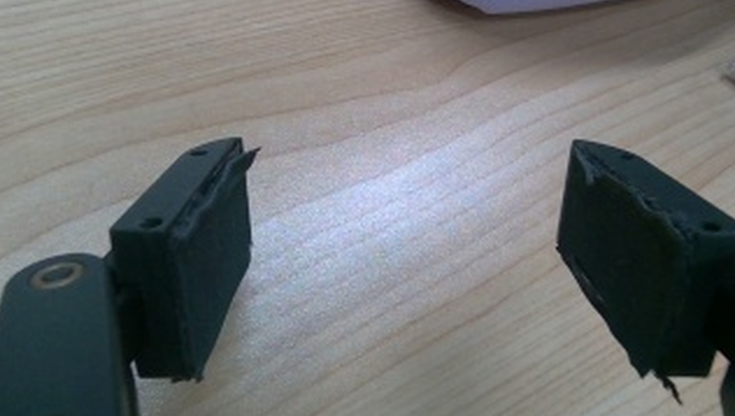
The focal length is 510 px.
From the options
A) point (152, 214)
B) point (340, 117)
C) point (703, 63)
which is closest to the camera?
point (152, 214)

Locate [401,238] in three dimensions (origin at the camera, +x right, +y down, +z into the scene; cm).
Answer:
(0.9, 0.8, 13.1)

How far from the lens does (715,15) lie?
0.219 meters

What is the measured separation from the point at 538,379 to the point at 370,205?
6.0 centimetres

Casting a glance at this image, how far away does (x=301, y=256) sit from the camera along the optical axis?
0.123 metres

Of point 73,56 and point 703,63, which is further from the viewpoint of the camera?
point 703,63

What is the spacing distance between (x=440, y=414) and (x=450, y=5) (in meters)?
0.133

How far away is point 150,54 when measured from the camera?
0.136 meters

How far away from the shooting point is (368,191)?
0.135 m

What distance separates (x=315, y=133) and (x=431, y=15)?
67 millimetres

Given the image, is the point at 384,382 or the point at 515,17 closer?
the point at 384,382

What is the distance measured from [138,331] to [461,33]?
0.141 metres

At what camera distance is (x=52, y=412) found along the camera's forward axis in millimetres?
50

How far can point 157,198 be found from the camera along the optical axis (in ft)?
0.253

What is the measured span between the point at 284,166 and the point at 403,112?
41mm

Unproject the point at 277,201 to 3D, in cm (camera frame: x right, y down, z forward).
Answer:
(-2.2, -0.2, 12.7)

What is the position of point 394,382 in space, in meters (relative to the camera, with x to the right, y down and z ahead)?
(0.006, 0.039, 0.116)

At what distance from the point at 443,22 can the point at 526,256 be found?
3.38 inches

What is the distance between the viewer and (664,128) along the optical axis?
17.6cm

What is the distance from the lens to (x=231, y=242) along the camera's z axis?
9.3 cm

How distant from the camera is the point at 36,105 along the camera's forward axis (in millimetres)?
122

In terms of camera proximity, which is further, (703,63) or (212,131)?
(703,63)

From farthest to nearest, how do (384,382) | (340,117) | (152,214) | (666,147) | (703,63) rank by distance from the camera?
(703,63) → (666,147) → (340,117) → (384,382) → (152,214)
